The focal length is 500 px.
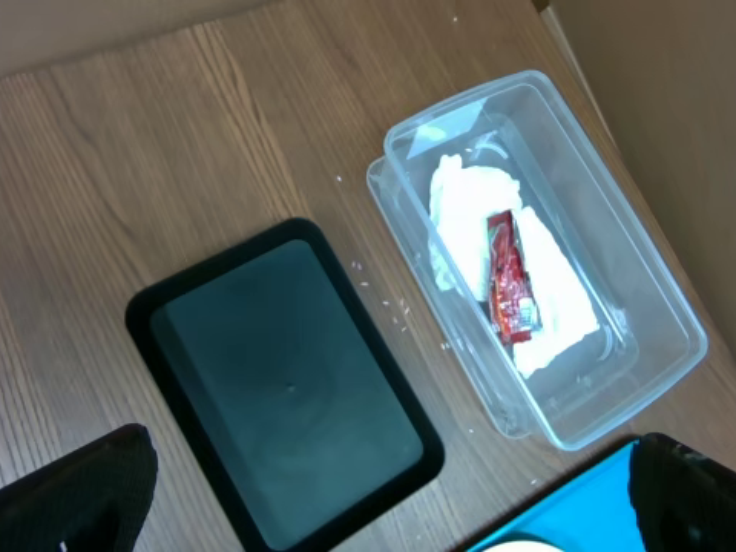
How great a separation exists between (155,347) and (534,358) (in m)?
0.367

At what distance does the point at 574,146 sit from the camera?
1.545 feet

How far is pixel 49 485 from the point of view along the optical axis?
71 millimetres

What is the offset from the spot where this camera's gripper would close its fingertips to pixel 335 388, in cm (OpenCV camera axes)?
(-3.5, 7.3, 38.0)

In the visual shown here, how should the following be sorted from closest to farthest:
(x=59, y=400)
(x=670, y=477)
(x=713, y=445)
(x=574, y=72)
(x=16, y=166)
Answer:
(x=670, y=477)
(x=59, y=400)
(x=16, y=166)
(x=713, y=445)
(x=574, y=72)

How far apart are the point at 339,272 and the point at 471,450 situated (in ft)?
0.721

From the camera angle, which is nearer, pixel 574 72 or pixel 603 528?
pixel 603 528

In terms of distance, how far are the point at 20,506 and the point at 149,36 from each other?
22.21 inches

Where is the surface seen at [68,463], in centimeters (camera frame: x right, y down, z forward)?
(-4.5, 2.8, 7.7)

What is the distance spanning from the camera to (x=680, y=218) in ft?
1.816

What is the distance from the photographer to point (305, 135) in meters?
0.528

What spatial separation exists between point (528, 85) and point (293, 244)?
0.909ft

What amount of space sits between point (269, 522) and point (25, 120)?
0.437 metres

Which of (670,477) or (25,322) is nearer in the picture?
(670,477)

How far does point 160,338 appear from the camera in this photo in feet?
1.514

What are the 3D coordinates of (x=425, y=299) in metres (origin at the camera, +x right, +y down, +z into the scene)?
(0.060, 0.024, 0.512)

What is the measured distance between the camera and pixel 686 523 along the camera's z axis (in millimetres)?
76

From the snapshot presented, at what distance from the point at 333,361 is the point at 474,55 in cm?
39.3

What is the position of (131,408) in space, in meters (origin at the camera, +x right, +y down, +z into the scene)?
(-0.207, 0.117, 0.447)

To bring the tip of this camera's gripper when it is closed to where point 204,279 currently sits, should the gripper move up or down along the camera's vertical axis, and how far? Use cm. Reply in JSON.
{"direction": "up", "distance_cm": 3.0}

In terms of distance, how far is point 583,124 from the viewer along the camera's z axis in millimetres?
593

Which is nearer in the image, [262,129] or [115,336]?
[115,336]

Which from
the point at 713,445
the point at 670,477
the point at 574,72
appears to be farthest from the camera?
the point at 574,72

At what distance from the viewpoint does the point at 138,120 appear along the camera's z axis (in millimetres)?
503

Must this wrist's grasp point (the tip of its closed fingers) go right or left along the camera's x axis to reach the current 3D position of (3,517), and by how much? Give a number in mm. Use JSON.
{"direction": "left", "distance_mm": 49}

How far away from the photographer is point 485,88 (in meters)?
0.465

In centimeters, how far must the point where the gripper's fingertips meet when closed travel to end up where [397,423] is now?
39.9
